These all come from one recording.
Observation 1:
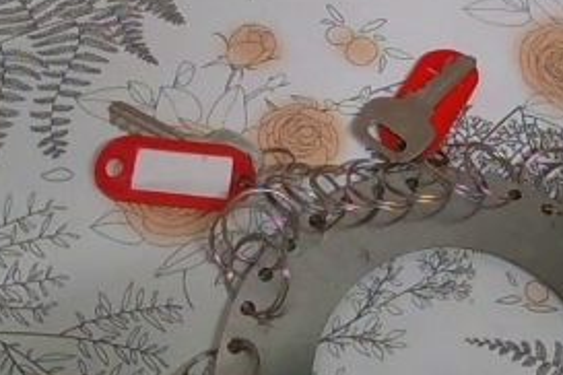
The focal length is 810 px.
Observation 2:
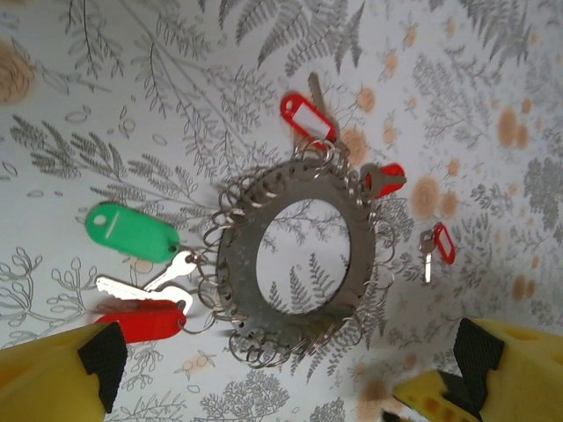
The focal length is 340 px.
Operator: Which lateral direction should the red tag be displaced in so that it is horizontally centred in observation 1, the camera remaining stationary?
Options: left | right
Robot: left
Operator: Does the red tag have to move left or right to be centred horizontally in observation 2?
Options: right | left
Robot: right
